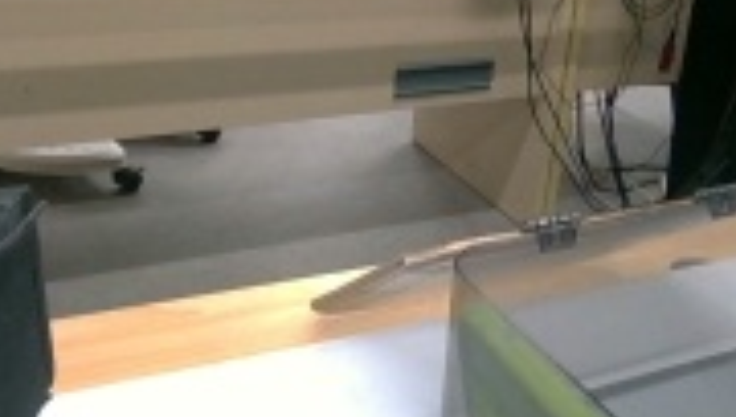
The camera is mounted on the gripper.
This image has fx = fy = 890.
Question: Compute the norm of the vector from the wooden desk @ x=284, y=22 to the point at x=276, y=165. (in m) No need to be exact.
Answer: 0.7

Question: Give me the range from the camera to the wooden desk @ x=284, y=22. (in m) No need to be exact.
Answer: 1.5

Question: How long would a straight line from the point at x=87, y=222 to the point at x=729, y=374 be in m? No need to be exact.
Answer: 1.6

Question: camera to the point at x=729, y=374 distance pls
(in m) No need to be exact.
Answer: 0.5

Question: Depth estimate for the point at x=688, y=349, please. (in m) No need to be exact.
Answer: 0.5

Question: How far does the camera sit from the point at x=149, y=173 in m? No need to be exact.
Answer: 2.1

